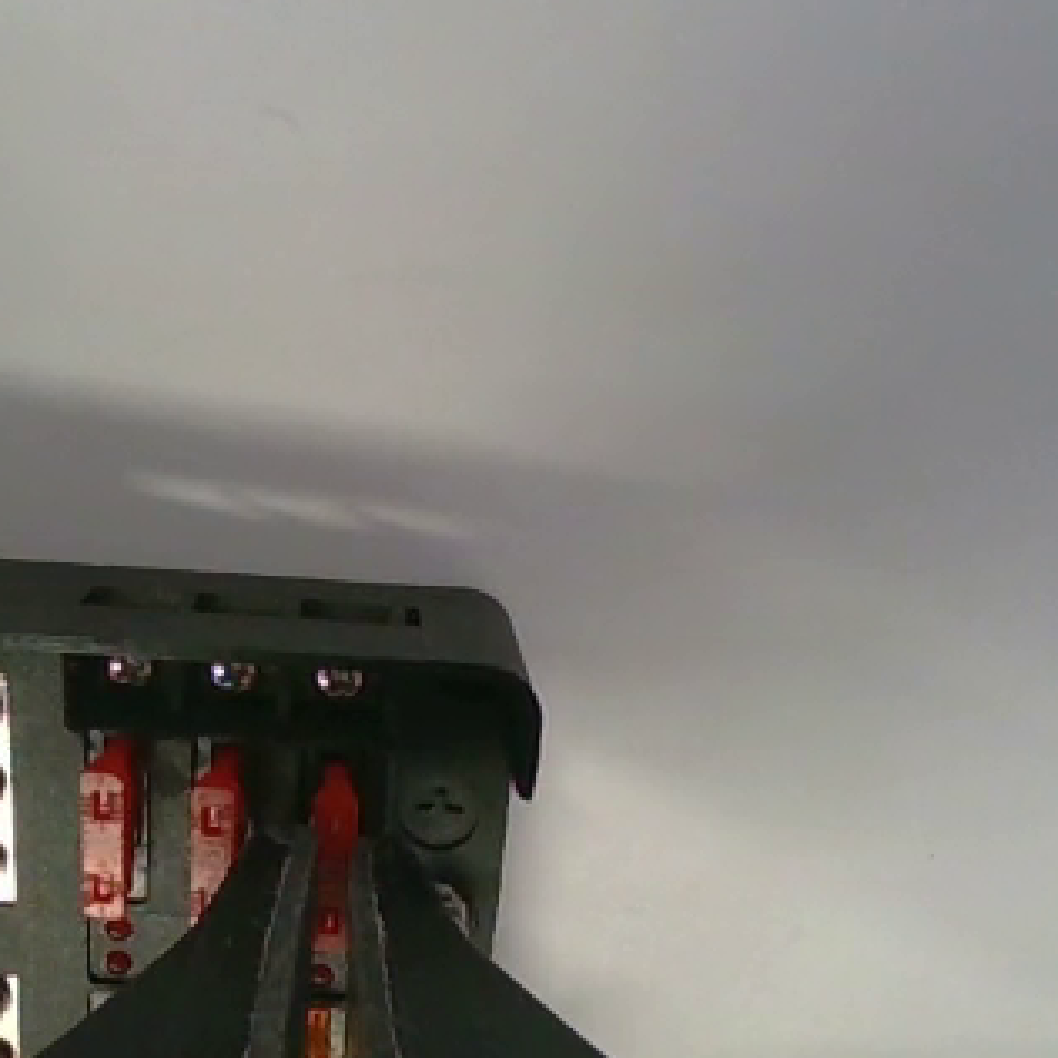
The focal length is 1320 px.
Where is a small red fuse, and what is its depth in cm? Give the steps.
Location: (112, 791)
Opposite edges: (112, 738), (112, 919)
Size in pixels = 919 - 738 = 181 px
True size ≈ 2.2 cm
Depth = focal length · true size / size in pixels = 1320 · 2.2 / 181 = 16.0 cm
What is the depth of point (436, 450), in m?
0.16
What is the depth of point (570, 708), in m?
0.17
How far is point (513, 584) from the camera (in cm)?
16.8
